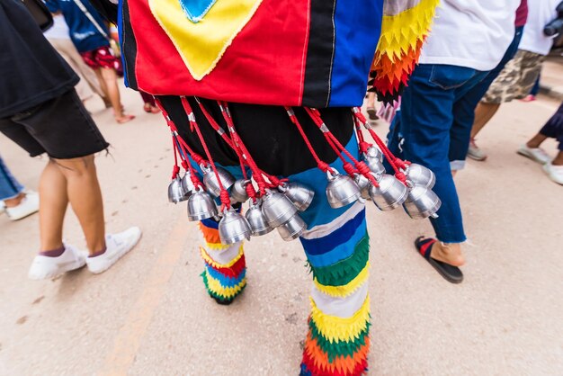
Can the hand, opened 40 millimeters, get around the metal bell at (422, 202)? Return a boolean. False
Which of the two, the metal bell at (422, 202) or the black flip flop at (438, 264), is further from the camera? The black flip flop, by depth.
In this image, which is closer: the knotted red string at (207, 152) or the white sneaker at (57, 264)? The knotted red string is in front.
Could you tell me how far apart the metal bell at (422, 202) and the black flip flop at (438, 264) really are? About 0.736 meters apart.
